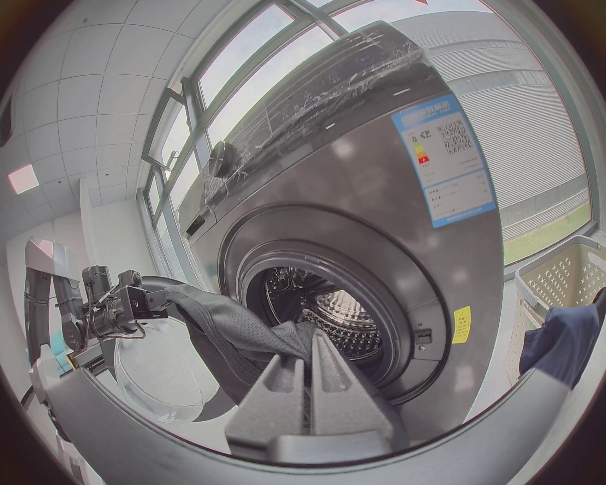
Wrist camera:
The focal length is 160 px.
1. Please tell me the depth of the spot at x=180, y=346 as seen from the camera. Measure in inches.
10.9 inches
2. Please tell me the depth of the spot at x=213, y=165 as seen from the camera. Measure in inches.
9.1 inches
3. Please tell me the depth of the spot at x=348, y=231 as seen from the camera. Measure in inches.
6.9 inches
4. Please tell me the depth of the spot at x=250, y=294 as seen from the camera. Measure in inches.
13.1 inches
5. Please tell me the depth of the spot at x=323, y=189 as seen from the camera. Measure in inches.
6.7 inches
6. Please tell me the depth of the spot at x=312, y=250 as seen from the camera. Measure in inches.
8.3 inches
